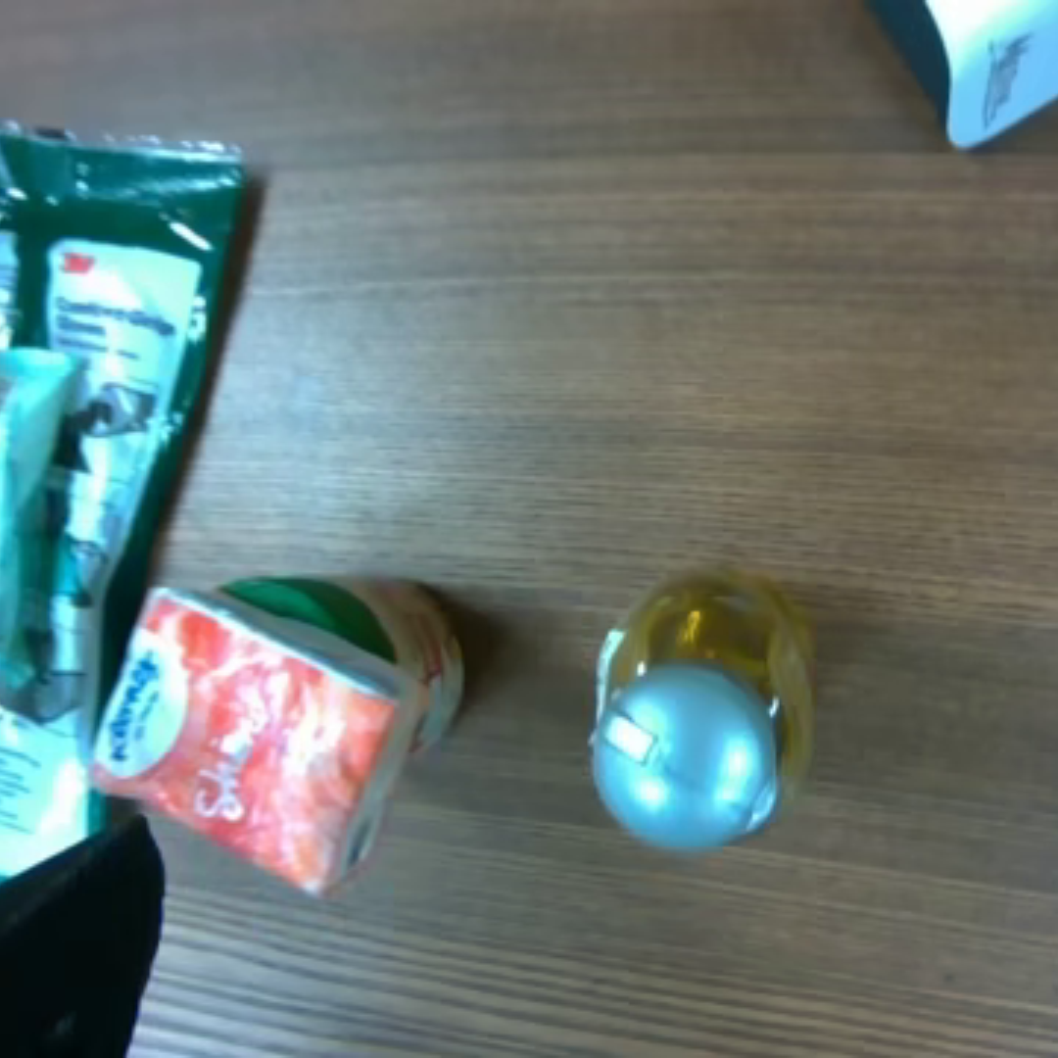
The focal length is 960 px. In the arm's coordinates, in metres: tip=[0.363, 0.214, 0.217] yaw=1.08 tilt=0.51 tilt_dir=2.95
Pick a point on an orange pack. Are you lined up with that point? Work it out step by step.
Orange pack: pixel (260, 718)
Going straight down, the gripper lands at: (681, 762)
Gap right in the image ≈ -0.108 m
Gap up in the image ≈ -0.004 m
Image right, in the arm's axes = (cos(yaw), sin(yaw)) = (cos(1.08), sin(1.08)) = (0.471, 0.882)
Image up, in the arm's axes = (-sin(yaw), cos(yaw)) = (-0.882, 0.471)
Move = gap right × image right + gap up × image up = -0.108 × (0.471, 0.882) + (-0.004) × (-0.882, 0.471) = (-0.047, -0.097) m
Target = tip + move = (0.363, 0.214) + (-0.047, -0.097) = (0.316, 0.117) m
Distance to move = √((-0.047)² + (-0.097)²) = 0.108 m
Lined up (within 0.02 m)? 0.108 ≥ 0.02, so no
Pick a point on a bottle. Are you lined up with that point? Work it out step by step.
Bottle: pixel (703, 665)
Going straight down, the gripper lands at: (681, 762)
Gap right in the image ≈ 0.002 m
Gap up in the image ≈ 0.015 m
Image right, in the arm's axes = (cos(yaw), sin(yaw)) = (cos(1.08), sin(1.08)) = (0.471, 0.882)
Image up, in the arm's axes = (-sin(yaw), cos(yaw)) = (-0.882, 0.471)
Move = gap right × image right + gap up × image up = 0.002 × (0.471, 0.882) + 0.015 × (-0.882, 0.471) = (-0.012, 0.009) m
Target = tip + move = (0.363, 0.214) + (-0.012, 0.009) = (0.351, 0.223) m
Distance to move = √((-0.012)² + 0.009²) = 0.015 m
Lined up (within 0.02 m)? 0.015 < 0.02, so yes
